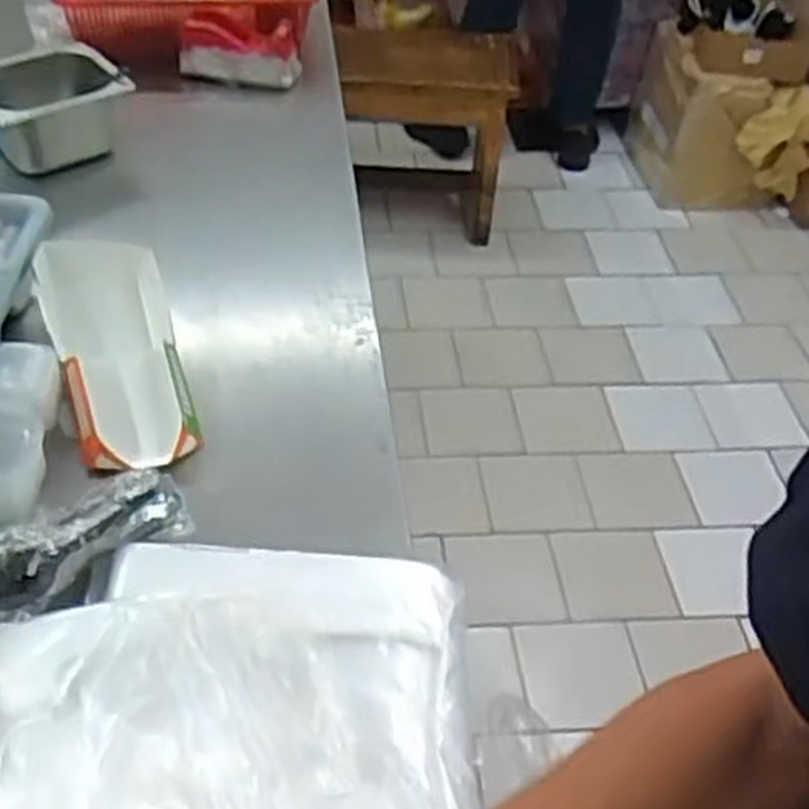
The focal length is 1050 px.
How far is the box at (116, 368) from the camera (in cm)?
100.7
